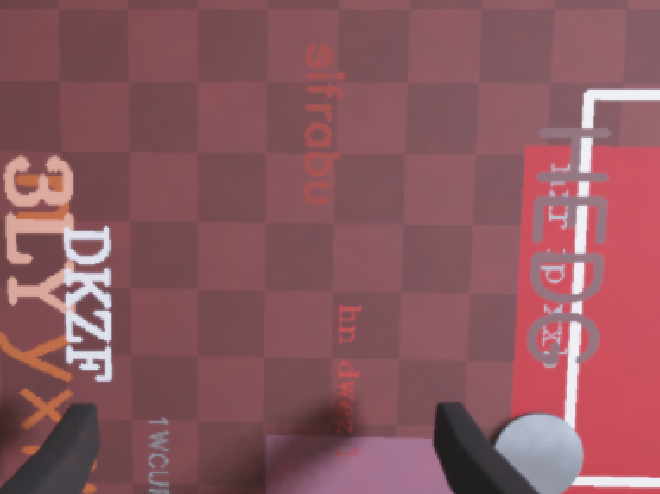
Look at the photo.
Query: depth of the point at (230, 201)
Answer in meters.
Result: It's 0.179 m away.
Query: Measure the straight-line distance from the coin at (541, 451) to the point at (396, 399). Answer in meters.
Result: Roughly 0.038 m in a straight line.
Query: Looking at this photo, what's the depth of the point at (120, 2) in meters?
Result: Looks like 0.176 m.
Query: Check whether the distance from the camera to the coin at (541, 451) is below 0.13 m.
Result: Nope
